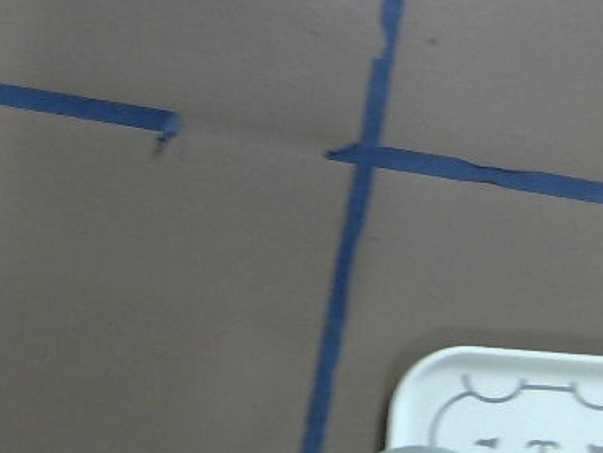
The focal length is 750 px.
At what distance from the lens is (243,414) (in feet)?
1.12

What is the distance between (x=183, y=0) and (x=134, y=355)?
166mm

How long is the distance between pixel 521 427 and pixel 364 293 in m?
0.10

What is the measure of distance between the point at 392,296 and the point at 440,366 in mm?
38

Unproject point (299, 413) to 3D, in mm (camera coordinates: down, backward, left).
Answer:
(86, -344, 1)

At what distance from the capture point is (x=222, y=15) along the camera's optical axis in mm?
349

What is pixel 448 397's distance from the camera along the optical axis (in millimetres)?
347

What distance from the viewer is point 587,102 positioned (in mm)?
361

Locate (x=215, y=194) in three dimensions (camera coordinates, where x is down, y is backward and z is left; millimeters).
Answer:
(-15, -345, 40)

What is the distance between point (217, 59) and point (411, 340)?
0.16 meters

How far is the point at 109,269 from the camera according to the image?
340mm

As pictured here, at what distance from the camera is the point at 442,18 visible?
35.7 cm

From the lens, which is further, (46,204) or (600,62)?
(600,62)

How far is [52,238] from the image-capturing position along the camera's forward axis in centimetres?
33.8

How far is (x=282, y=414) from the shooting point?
1.125 ft

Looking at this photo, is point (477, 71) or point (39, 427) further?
point (477, 71)

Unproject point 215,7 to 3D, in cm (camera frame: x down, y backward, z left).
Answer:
(-10.2, -34.9, 4.0)

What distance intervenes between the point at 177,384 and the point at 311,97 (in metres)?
0.15

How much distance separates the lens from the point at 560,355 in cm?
34.3
